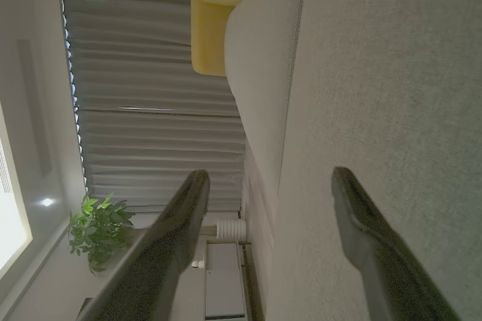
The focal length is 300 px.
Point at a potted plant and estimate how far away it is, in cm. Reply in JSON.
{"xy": [100, 225], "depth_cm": 321.4}
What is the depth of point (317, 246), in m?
0.264
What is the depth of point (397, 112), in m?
0.166
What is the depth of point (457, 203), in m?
0.129
